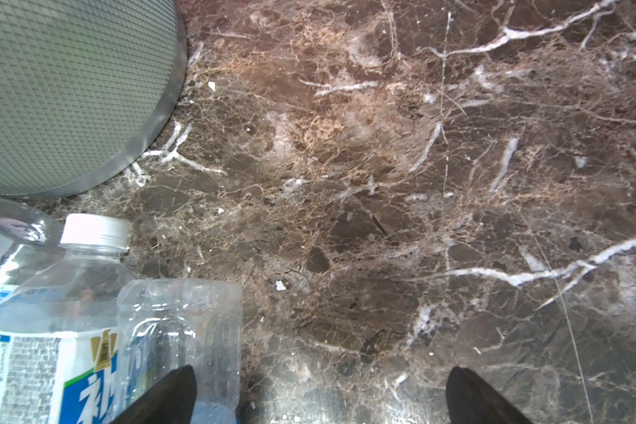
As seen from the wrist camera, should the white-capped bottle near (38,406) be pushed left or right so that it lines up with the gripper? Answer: right
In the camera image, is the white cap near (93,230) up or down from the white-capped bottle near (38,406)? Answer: up
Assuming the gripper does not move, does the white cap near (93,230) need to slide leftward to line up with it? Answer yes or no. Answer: no
